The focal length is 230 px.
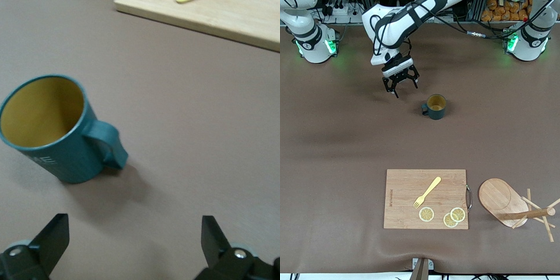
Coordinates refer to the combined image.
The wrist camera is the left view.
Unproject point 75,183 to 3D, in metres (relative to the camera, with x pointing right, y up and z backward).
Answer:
(-0.075, -0.051, -0.265)

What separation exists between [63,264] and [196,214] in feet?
0.47

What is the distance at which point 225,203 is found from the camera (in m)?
0.23

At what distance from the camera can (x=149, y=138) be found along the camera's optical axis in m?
0.28

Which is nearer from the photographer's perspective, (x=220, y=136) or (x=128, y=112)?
(x=220, y=136)

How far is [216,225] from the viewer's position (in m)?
0.13

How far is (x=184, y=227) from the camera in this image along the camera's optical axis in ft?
0.75

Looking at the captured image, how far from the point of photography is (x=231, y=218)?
0.23m

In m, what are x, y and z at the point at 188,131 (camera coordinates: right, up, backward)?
(0.061, 0.011, -0.282)

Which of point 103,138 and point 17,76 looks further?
point 17,76

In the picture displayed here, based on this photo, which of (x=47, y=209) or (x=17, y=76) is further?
(x=17, y=76)

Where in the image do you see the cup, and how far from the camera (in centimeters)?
(49, 134), 26.7 centimeters

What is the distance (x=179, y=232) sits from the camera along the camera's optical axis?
0.741 ft

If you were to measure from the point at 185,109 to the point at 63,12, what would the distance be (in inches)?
12.88

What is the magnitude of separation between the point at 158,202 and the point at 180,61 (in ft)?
0.70

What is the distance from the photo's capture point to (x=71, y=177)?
24.6cm

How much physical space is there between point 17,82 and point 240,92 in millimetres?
336

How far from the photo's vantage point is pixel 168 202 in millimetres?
242
